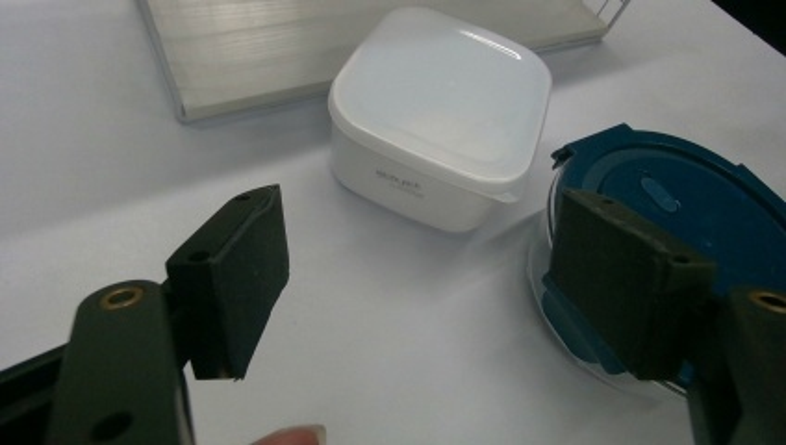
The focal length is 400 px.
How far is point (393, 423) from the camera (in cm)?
19.0
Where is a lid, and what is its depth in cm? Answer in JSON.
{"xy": [440, 88], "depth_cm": 22.2}
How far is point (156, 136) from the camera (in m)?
0.244
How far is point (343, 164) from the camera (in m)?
0.228
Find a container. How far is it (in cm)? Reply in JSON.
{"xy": [697, 193], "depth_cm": 21.1}
